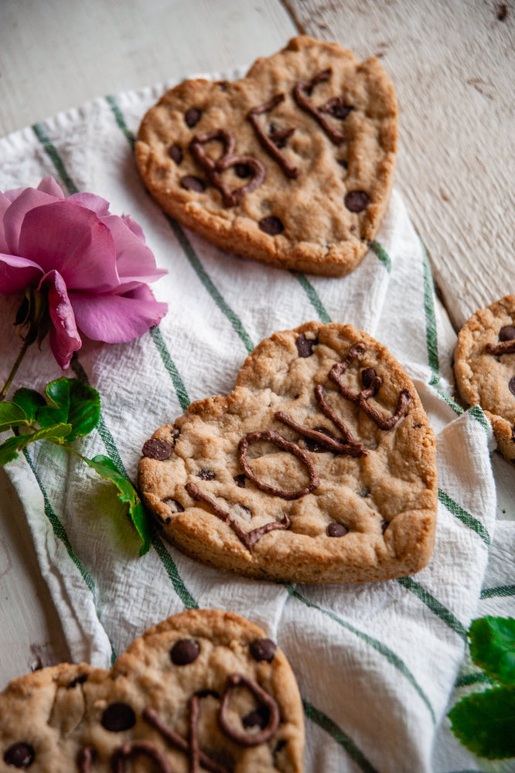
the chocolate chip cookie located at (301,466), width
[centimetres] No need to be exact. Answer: 12
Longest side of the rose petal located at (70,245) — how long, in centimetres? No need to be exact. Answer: 5
